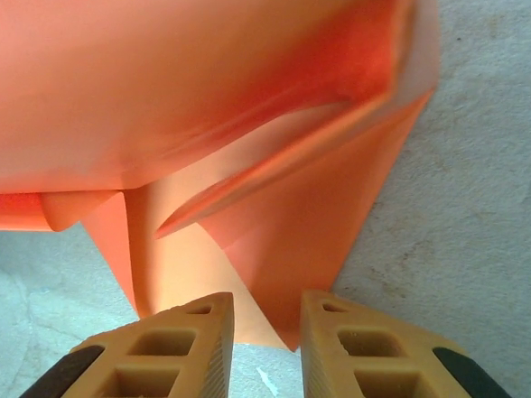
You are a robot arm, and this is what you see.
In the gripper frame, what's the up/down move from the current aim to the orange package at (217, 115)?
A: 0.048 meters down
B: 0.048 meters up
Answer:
B
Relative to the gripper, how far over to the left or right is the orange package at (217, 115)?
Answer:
0.012 meters to the left.
